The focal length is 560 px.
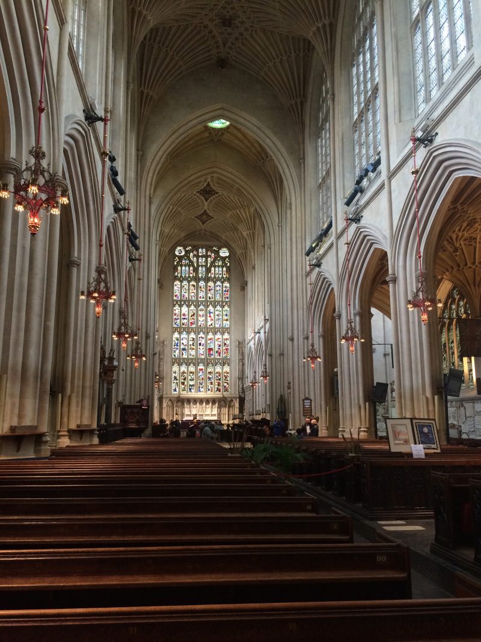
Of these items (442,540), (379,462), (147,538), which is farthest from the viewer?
(379,462)

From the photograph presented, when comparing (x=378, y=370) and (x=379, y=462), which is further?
(x=378, y=370)

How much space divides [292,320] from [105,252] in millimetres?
11823

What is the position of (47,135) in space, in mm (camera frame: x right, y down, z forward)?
(-3596, -3445, 10398)

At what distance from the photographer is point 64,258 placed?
46.0 feet

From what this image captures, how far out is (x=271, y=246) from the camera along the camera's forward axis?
3234 cm

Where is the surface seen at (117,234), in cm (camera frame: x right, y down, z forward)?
(-413, -289, 1877)

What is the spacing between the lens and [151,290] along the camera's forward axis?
1189 inches

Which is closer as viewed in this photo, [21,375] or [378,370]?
[21,375]

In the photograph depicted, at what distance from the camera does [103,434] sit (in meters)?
16.0

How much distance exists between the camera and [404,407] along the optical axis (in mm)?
14320

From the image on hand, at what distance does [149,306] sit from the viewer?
3012cm

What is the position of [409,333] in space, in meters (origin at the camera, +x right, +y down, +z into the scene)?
(4.36, 0.31, 14.44)

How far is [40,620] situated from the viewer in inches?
61.1

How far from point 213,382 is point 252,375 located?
5365mm

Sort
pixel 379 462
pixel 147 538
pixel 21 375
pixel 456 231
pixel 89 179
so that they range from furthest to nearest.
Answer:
pixel 456 231 > pixel 89 179 > pixel 21 375 > pixel 379 462 > pixel 147 538

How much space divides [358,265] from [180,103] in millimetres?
13436

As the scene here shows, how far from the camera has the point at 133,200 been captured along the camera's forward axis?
78.8 ft

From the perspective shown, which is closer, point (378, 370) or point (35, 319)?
point (35, 319)

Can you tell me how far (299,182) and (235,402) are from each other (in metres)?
23.1

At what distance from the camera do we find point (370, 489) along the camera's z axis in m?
7.25

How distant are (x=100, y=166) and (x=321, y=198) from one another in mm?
11737

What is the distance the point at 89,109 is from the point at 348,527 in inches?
506
